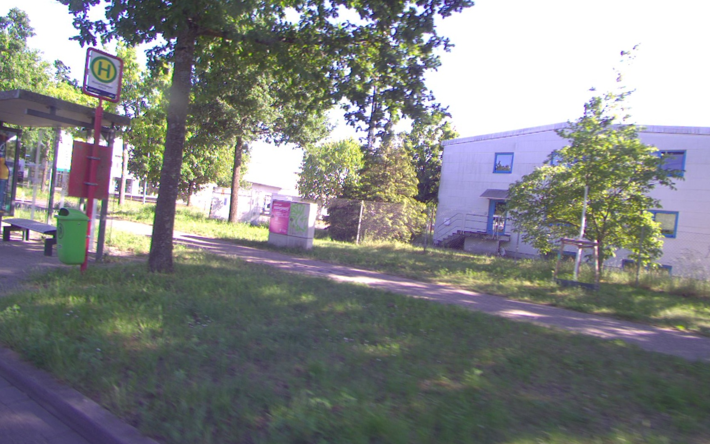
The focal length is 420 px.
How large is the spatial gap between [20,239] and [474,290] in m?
9.74

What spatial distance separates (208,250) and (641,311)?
9719 millimetres

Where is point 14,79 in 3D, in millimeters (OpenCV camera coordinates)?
(-24776, -9993, 30386)

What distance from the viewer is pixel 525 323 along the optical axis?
20.4 ft

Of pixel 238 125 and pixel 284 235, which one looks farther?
pixel 238 125

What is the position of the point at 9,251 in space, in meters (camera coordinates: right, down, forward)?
(-6.35, 0.52, 7.67)

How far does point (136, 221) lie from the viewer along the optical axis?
49.8 ft

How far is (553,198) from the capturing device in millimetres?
15026

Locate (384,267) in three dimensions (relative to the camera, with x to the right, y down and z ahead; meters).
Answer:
(0.75, 1.12, 10.76)

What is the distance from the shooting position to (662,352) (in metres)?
5.60

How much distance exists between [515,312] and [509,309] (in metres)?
0.15

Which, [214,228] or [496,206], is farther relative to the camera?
[496,206]

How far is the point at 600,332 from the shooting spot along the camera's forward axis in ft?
21.2

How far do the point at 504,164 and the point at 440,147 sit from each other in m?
4.47

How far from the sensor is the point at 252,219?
20109 millimetres

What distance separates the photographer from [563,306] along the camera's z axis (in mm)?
8098

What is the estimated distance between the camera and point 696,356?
5.60 m

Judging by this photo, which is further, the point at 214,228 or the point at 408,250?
the point at 408,250

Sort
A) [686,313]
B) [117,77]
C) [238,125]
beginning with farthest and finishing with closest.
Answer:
[238,125], [686,313], [117,77]

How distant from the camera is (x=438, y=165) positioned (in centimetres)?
3297

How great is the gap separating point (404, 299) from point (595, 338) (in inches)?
108

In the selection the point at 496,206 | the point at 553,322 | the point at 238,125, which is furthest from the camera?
the point at 496,206

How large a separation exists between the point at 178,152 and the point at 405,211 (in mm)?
12311
